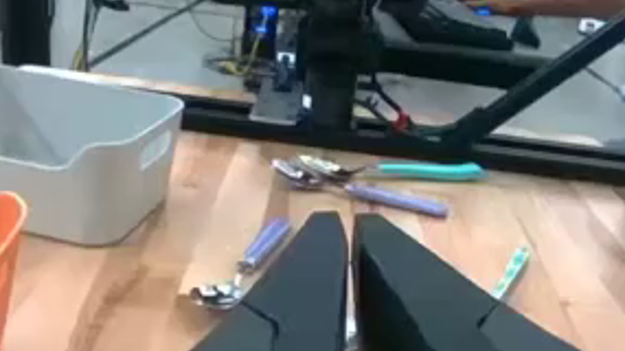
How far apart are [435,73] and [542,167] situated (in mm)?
386

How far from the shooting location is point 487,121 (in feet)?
2.494

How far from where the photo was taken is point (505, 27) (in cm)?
120.9

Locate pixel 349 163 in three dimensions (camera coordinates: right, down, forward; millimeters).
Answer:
(37, -13, 728)

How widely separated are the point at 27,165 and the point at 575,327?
38.1cm

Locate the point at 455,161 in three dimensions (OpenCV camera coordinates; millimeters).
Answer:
(152, -17, 772)

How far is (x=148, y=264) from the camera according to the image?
1.607ft

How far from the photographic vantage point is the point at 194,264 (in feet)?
1.635

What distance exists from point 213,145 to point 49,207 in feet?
0.847

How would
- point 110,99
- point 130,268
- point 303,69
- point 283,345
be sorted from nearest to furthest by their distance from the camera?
point 283,345 → point 130,268 → point 110,99 → point 303,69

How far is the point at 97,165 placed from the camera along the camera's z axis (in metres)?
0.474

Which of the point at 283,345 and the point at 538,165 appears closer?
the point at 283,345

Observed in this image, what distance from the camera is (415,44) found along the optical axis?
111.8 centimetres

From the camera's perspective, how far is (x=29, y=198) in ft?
1.584

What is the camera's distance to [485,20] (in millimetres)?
1211

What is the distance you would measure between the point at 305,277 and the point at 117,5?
1.199 metres

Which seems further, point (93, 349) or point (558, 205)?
point (558, 205)

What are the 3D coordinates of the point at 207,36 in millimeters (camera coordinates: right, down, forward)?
(-676, -894, 4484)

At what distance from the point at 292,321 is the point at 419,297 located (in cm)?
1.5

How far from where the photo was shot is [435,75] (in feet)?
3.685

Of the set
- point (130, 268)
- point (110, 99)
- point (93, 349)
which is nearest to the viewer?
point (93, 349)

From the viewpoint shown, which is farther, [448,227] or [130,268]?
[448,227]
